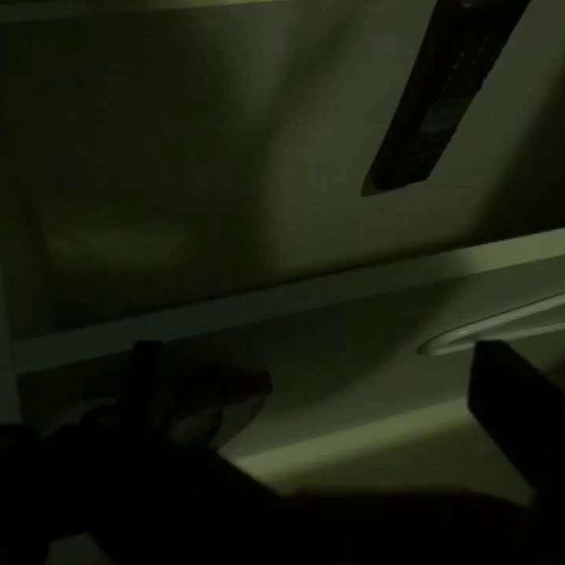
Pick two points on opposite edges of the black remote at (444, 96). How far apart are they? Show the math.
True span ≈ 4.8 cm
Endpoints: (408, 76), (467, 109)
Apparent span = sqrt((467 - 408)^2 + (109 - 76)^2) = 68 px
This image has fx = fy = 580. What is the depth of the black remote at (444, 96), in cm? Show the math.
Depth = focal length * true span / apparent span = 580 * 4.8 / 68 = 40.9 cm
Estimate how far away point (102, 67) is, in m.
0.33
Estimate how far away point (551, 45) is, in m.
0.43
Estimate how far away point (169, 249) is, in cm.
53.9
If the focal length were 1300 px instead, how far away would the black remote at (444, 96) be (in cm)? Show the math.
Depth = focal length * true span / apparent span = 1300 * 4.8 / 68 = 91.8 cm
